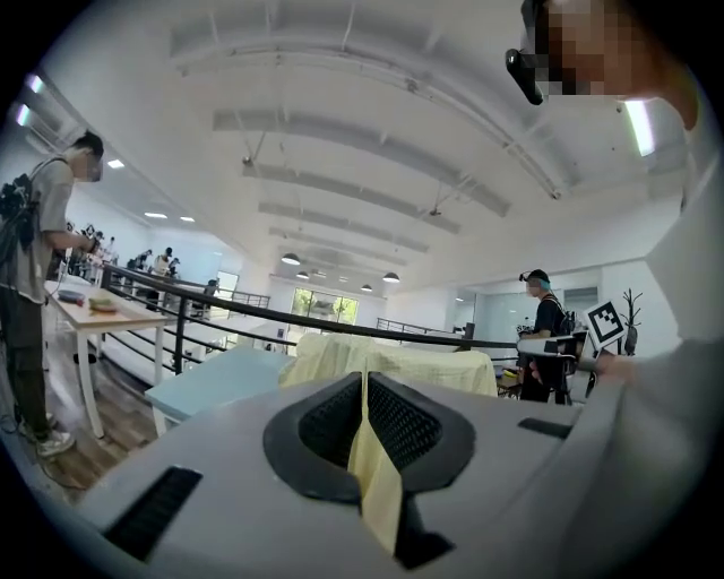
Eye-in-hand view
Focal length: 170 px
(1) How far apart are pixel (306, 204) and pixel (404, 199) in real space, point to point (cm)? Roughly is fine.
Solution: I get 275 cm.
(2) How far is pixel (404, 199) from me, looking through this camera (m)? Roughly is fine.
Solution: About 3.70 m.
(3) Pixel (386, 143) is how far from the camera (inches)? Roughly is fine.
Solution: Roughly 87 in from the viewpoint.
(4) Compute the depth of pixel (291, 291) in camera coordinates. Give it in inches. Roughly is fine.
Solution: 271 in, roughly.
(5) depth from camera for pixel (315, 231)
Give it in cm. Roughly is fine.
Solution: Its depth is about 578 cm.
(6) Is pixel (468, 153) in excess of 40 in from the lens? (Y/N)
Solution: Y.
